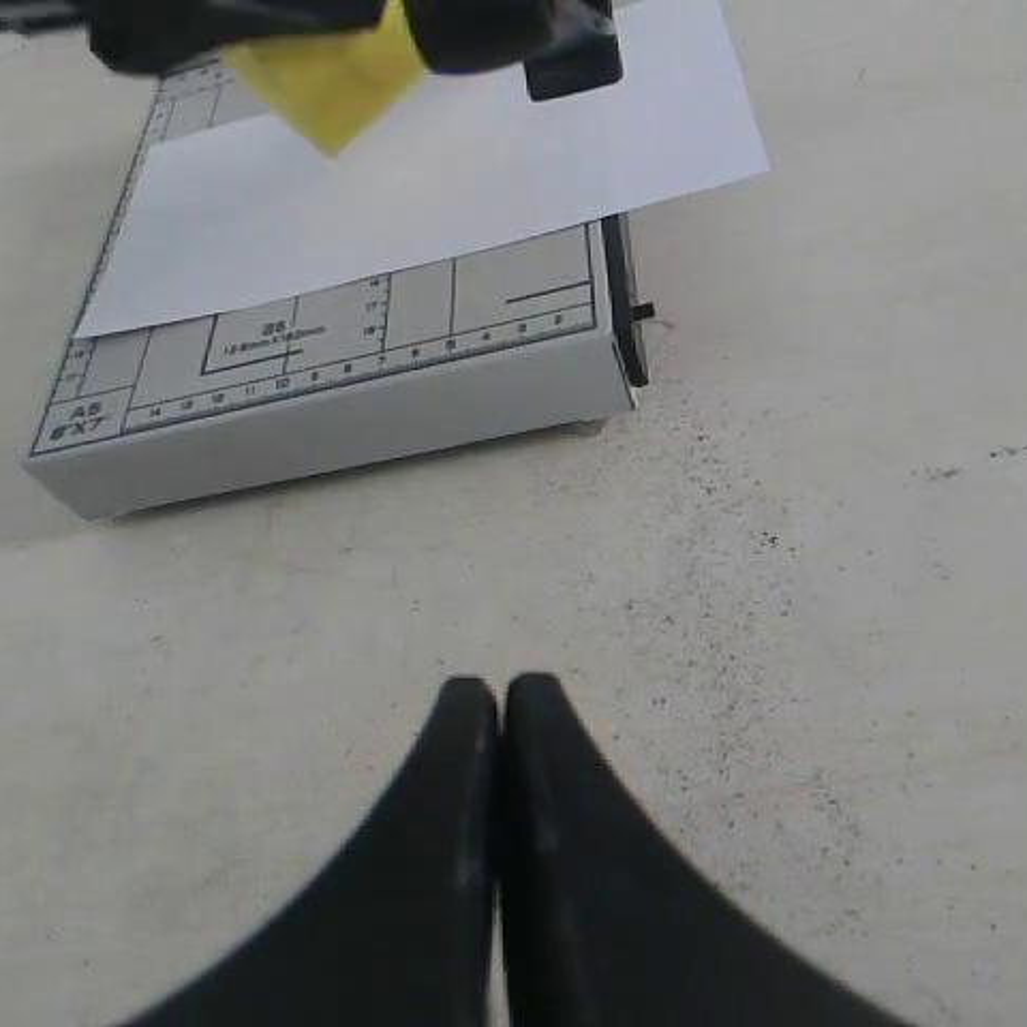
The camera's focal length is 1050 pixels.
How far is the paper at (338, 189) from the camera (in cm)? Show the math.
Actual size ≈ 21.4 cm
Endpoints: (112, 253), (740, 76)
Size in pixels = √((740 − 112)² + (253 − 76)²) = 652 px
Distance = focal length × actual size ÷ size in pixels = 1050 × 21.4 ÷ 652 = 34.5 cm
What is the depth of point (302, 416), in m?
0.292
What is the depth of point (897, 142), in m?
0.330
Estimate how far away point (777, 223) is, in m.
0.326
